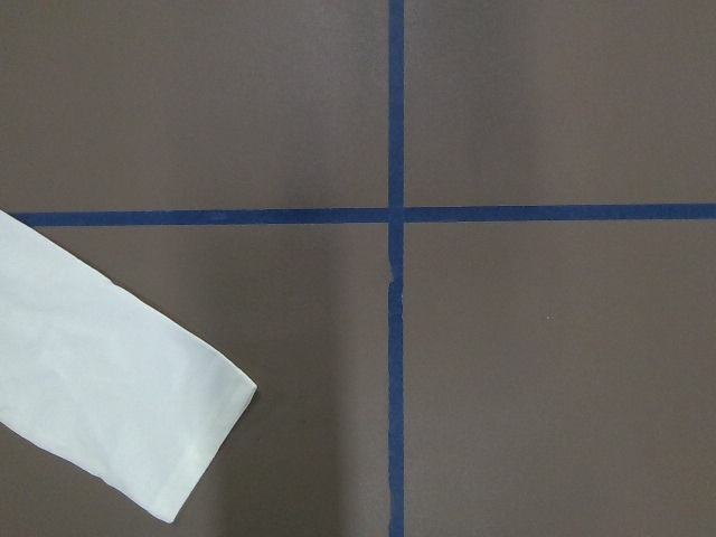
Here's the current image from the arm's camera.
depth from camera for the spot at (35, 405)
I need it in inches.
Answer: 14.3 in
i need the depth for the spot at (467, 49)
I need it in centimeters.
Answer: 34.6 cm
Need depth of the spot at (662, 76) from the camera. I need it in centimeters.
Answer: 33.7 cm
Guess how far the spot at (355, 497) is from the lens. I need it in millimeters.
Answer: 347 mm
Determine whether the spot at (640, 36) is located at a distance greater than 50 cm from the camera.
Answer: No
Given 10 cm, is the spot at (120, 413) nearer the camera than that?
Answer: No
